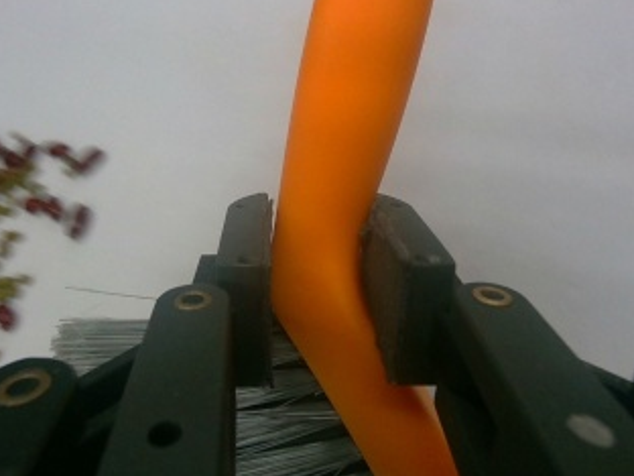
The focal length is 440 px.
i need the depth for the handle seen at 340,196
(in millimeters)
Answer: 86 mm
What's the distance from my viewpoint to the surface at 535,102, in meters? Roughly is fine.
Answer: 0.18 m
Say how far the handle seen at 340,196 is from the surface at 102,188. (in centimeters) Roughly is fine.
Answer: 15 cm
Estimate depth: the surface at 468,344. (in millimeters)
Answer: 68 mm
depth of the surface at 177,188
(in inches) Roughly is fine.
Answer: 7 in
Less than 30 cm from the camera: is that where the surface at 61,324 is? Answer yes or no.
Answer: yes
